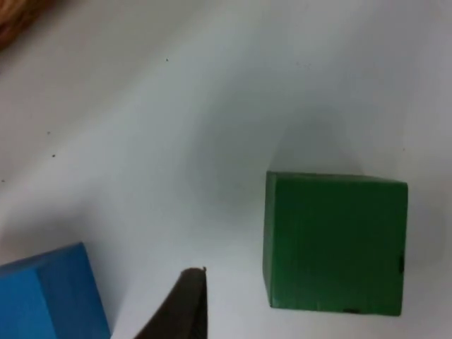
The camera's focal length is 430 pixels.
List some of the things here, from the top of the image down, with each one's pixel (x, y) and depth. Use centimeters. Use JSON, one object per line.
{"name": "green cube", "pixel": [332, 243], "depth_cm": 15.9}
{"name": "blue cube", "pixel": [54, 294], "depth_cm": 17.4}

